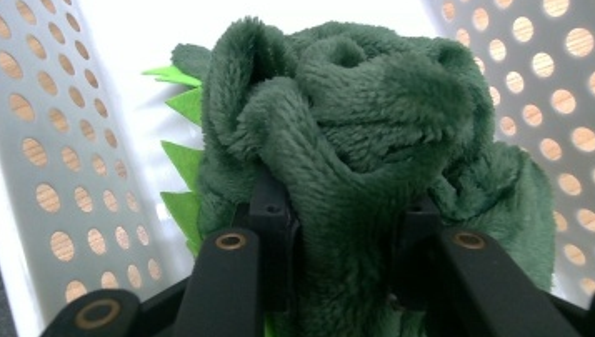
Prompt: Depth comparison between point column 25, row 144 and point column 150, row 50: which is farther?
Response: Point column 150, row 50 is farther.

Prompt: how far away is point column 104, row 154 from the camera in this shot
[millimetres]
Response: Point column 104, row 154 sits about 137 millimetres away.

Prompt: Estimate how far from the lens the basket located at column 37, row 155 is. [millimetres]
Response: 100 millimetres or so.

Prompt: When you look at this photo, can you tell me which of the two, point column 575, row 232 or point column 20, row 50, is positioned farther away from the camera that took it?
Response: Point column 575, row 232.

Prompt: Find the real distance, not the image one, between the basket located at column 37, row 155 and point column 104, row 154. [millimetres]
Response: roughly 37 millimetres

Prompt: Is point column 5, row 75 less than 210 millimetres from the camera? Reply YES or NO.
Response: YES

